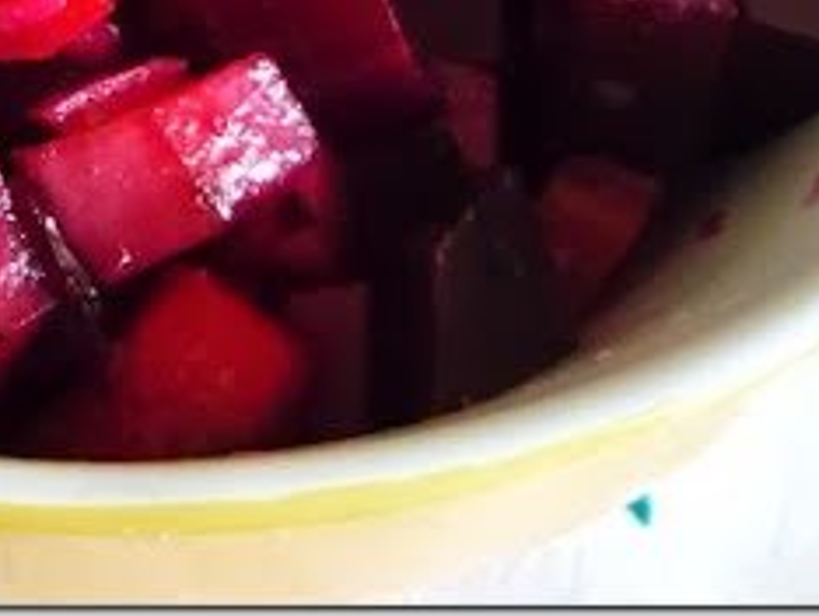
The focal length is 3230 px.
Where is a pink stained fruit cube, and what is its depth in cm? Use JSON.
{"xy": [173, 169], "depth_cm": 27.5}
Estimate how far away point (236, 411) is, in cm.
27.1
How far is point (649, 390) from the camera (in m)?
0.252
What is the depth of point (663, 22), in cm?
29.2
